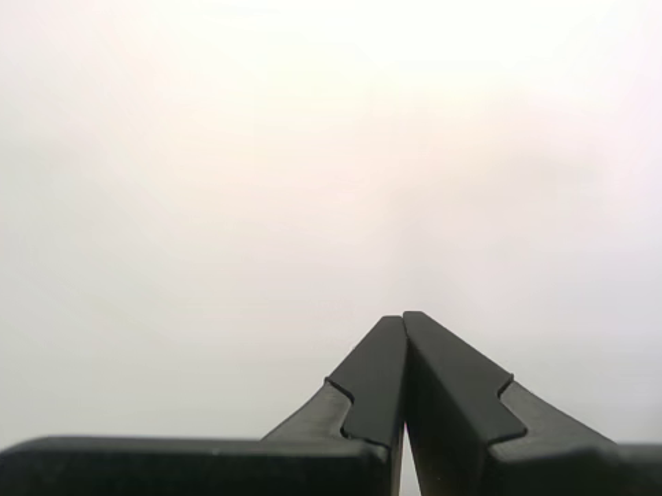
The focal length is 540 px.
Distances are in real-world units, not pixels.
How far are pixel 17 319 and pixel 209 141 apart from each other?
45.4 centimetres

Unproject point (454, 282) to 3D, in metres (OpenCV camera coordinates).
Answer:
(0.211, 0.059, 0.914)

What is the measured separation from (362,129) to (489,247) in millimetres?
291

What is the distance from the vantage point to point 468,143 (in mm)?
853

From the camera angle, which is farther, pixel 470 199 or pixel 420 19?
pixel 470 199

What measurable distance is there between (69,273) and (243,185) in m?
0.33

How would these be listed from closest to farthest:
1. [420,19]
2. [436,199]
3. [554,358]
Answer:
1. [420,19]
2. [436,199]
3. [554,358]

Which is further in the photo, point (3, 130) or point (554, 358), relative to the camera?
point (554, 358)

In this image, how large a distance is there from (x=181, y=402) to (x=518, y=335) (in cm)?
60.8

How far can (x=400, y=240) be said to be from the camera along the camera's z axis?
894 millimetres

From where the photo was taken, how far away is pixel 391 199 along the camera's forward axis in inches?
34.49

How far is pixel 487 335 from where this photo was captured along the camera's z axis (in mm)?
941

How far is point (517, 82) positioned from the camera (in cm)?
82.8

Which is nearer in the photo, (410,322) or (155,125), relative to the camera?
(410,322)

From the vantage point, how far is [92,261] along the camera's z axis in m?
0.90

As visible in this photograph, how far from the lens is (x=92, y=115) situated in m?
0.84

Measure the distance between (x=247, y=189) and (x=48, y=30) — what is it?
378 millimetres

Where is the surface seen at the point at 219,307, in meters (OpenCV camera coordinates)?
(-0.187, 0.101, 0.923)

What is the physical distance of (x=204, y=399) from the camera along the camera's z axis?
0.97 metres

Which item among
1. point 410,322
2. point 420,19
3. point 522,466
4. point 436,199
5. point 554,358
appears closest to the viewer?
point 522,466

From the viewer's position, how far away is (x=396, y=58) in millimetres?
820

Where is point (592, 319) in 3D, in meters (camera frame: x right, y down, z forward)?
(0.464, 0.127, 0.936)

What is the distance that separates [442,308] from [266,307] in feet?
0.99
